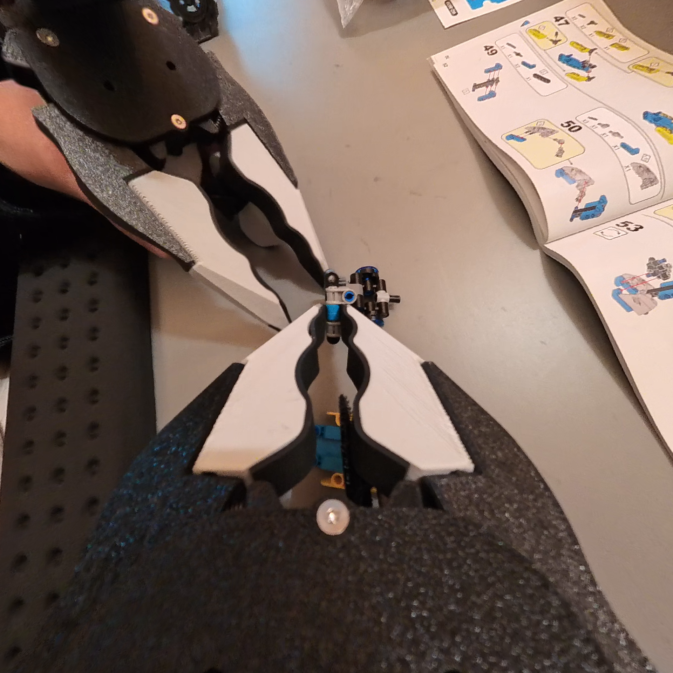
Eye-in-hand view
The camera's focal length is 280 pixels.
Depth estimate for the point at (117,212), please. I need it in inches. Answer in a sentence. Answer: The distance from the camera to the point at (117,212) is 4.6 in.
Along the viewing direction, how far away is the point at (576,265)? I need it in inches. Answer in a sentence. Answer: In this image, the depth of the point at (576,265) is roughly 6.4 in.
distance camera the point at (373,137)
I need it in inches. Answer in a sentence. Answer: The distance from the camera to the point at (373,137) comes out to 8.7 in.
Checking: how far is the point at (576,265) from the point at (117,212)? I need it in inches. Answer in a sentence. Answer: The actual distance between the point at (576,265) and the point at (117,212) is close to 9.2 in.
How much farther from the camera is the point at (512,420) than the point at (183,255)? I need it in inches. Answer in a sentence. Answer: The additional distance from the camera to the point at (512,420), beyond the point at (183,255), is 1.2 in.
